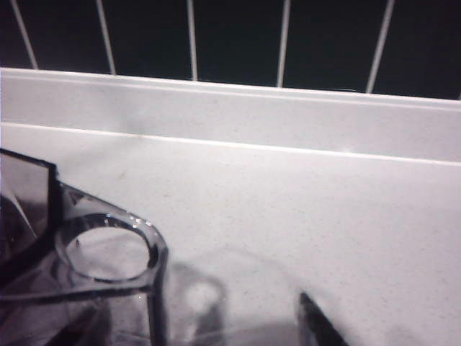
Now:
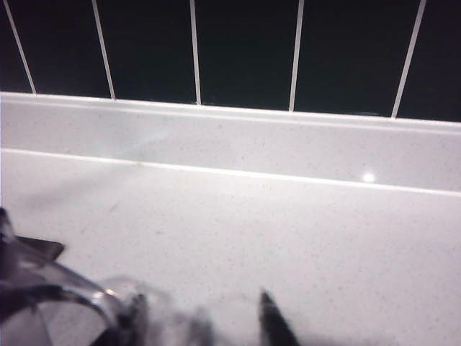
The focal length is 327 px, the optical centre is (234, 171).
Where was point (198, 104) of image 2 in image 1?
[195, 80]
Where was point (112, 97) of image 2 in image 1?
[113, 73]
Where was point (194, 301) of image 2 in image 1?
[202, 249]
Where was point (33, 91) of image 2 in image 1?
[35, 68]
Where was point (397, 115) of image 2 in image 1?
[372, 91]
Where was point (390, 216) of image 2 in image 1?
[363, 179]
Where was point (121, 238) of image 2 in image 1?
[132, 201]
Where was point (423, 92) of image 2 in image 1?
[395, 71]
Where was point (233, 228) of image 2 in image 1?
[230, 191]
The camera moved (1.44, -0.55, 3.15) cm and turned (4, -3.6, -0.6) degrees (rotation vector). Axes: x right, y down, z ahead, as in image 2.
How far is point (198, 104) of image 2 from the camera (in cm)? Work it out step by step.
Same point in image 1: (195, 80)
Lens distortion: small
Corrected for the turn = (195, 80) rotated by (-4, 3.6, 0.6) degrees = (217, 104)
Parallax in x = 217 − 198 = 19 px
Pixels from centre = 217 − 234 = -17 px
Depth = (focal length × move right − pixels from centre × move ahead) ÷ parallax = (327 × 1.44 − (-17) × 3.15) ÷ 19 = (470.88 − (-53.55)) ÷ 19 = 524.43 ÷ 19 = 27.6 cm
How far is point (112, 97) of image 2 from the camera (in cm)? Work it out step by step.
Same point in image 1: (113, 73)
Lens distortion: small
Corrected for the turn = (113, 73) rotated by (-4, 3.6, 0.6) degrees = (139, 98)
Parallax in x = 139 − 112 = 27 px
Pixels from centre = 139 − 234 = -95 px
Depth = (focal length × move right − pixels from centre × move ahead) ÷ parallax = (327 × 1.44 − (-95) × 3.15) ÷ 27 = (470.88 − (-299.25)) ÷ 27 = 770.13 ÷ 27 = 28.5 cm
